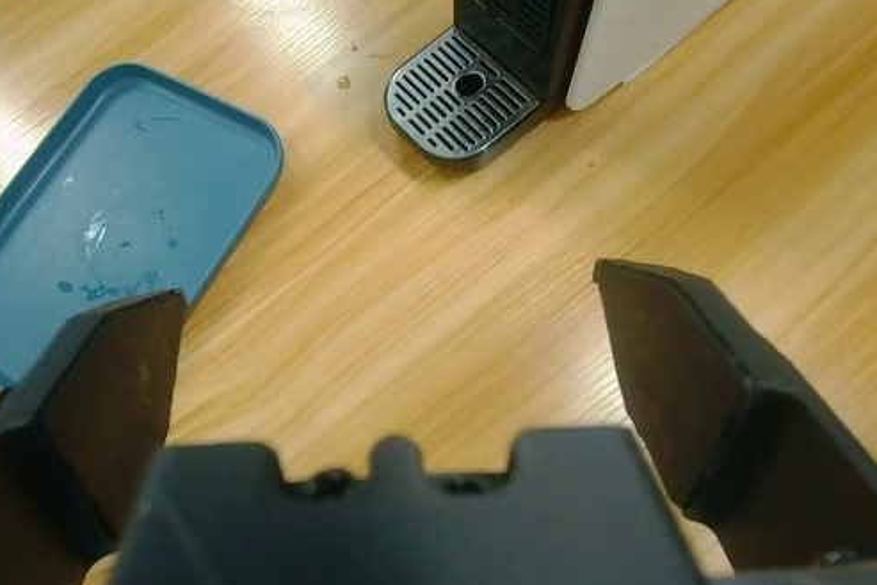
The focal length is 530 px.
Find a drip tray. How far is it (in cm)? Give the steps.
Position in the image: (456, 100)
Edge pixels: (414, 141), (494, 62)
Apparent span = sqrt((494 - 414)**2 + (141 - 62)**2) = 112 px
True span ~ 7.4 cm
Depth = focal length * true span / apparent span = 530 * 7.4 / 112 = 35.0 cm
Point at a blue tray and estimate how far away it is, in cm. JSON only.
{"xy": [143, 187], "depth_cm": 37.2}
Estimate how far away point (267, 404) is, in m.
0.32
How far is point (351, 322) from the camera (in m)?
0.33
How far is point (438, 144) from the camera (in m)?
0.33
